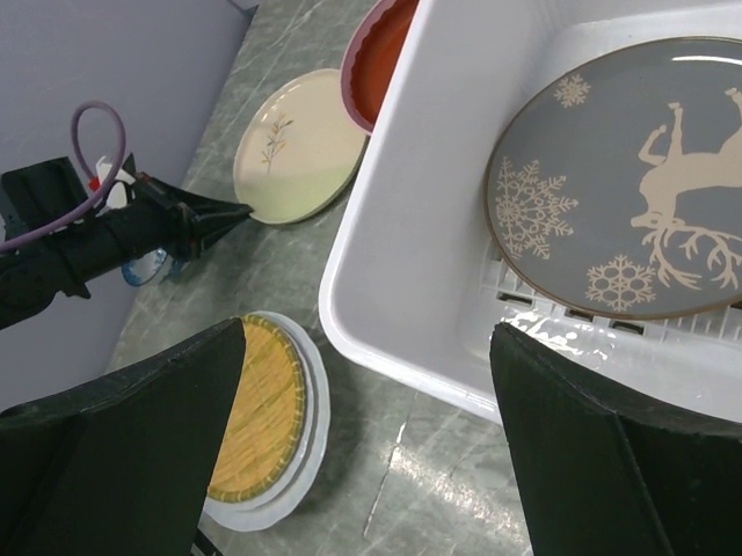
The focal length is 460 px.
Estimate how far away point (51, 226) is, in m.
0.412
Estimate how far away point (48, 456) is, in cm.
6.4
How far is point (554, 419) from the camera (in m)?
0.093
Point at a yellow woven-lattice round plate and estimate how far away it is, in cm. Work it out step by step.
Position in the image: (267, 417)
Edges: (246, 500), (281, 330)
Size in the image = sqrt((281 - 246)**2 + (500 - 330)**2) = 174 px
Physical size ~ 15.6 cm
Depth = focal length * physical size / size in the image = 460 * 15.6 / 174 = 41.2 cm
